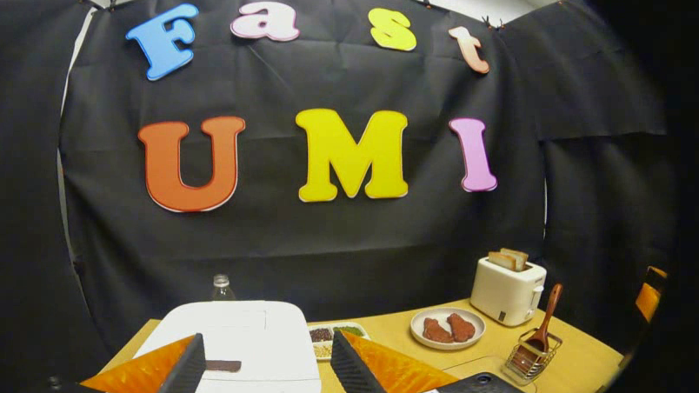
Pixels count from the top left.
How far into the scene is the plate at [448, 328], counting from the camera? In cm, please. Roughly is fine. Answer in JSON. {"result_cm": 58}
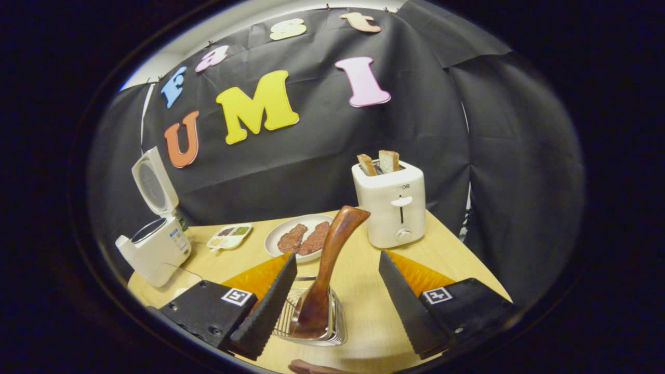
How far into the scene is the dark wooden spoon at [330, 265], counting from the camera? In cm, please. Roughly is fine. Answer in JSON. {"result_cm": 14}
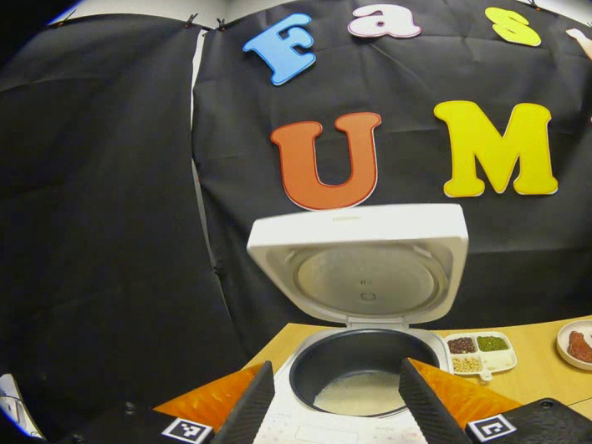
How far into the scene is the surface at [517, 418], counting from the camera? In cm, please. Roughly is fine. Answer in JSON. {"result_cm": 4}
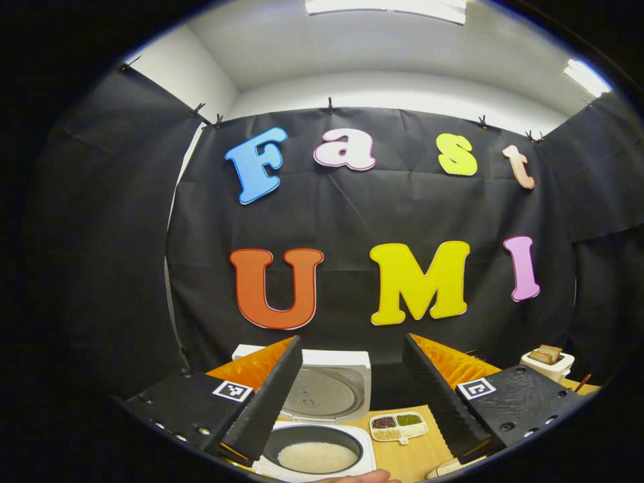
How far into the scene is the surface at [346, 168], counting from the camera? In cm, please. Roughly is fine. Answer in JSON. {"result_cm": 66}
